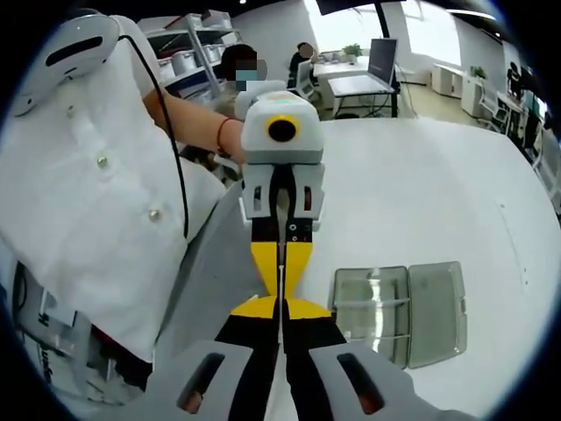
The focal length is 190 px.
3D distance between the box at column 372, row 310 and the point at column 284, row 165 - 10.2 inches
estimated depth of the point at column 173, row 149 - 8.1 inches
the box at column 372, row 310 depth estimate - 9.6 inches
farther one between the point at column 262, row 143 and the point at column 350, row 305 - the point at column 350, row 305
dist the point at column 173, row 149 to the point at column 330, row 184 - 14.2 inches
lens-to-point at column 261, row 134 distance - 5.8 inches
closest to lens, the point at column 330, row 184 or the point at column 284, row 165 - the point at column 284, row 165
